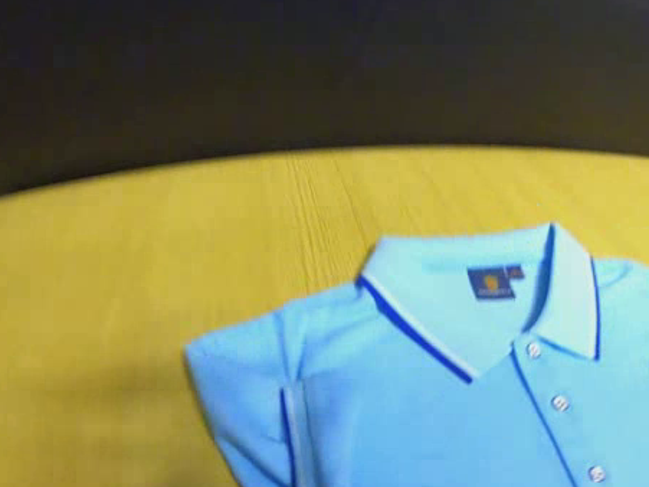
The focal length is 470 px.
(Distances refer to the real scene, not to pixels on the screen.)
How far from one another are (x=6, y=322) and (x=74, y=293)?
5.7 centimetres

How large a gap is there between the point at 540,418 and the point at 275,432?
0.135m

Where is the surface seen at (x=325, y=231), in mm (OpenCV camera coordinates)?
(1, -10, 342)

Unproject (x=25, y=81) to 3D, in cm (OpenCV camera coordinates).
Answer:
(-22.8, -15.5, 28.5)

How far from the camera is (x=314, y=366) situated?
23.5cm

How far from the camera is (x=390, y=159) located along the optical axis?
432 millimetres

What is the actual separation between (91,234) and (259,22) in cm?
22.2

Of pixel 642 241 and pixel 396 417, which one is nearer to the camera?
pixel 396 417

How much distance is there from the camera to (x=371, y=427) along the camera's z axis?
205mm

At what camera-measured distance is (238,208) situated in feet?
1.200

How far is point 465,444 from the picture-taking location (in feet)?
0.638

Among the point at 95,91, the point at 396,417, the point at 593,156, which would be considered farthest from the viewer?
the point at 593,156

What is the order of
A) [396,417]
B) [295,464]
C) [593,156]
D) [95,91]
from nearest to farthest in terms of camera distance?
1. [295,464]
2. [396,417]
3. [95,91]
4. [593,156]

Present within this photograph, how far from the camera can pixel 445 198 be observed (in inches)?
14.99

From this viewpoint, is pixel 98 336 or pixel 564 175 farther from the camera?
pixel 564 175

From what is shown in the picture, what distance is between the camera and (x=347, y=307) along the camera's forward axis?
273 millimetres

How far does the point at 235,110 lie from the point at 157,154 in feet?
0.285

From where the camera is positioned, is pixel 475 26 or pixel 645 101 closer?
pixel 475 26

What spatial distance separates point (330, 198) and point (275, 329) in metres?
0.159

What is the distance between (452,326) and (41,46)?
36.0 centimetres

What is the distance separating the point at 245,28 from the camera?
29.8 centimetres

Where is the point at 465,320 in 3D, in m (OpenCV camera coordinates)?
(0.084, 0.050, 0.264)

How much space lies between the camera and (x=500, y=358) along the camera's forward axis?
239 millimetres
